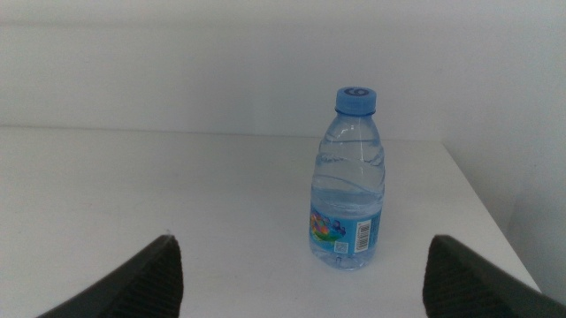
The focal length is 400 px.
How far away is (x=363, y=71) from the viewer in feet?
1.95

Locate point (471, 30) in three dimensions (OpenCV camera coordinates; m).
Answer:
(0.261, -0.178, 0.556)

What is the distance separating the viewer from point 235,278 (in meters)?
0.37

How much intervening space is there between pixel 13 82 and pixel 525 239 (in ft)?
2.77

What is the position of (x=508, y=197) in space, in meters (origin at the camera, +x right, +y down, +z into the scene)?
(0.378, 0.064, 0.674)

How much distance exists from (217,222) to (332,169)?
0.17 metres

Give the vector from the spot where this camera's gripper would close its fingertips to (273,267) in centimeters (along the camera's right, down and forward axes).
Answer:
(-1.5, 7.3, 27.0)

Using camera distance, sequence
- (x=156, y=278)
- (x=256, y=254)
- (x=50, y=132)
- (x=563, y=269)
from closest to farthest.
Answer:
(x=156, y=278) < (x=256, y=254) < (x=563, y=269) < (x=50, y=132)

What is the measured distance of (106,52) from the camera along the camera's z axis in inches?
23.93

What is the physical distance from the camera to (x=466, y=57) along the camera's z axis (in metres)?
0.57

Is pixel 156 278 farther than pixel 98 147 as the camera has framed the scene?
No

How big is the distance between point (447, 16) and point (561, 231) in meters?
0.33

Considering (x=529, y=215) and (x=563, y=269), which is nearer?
(x=563, y=269)

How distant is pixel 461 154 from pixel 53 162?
612 mm

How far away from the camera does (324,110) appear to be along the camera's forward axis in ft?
2.06

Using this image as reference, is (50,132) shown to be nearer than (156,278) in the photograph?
No

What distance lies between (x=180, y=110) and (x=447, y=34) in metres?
0.41

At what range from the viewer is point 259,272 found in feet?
1.25

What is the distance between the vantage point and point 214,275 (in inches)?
14.86

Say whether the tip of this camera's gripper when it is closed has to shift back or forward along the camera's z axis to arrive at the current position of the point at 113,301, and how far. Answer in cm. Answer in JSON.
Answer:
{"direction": "back", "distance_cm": 3.9}

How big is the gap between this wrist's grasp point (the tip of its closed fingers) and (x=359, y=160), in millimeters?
228

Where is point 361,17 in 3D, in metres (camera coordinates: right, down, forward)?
(0.109, -0.198, 0.559)

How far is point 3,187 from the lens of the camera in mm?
494

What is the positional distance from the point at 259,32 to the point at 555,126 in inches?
17.16

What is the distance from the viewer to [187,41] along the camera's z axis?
591mm

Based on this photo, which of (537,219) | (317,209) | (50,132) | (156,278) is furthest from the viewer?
(50,132)

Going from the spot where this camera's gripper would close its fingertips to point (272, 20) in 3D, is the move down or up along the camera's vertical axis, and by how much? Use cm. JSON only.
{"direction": "up", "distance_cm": 22.8}
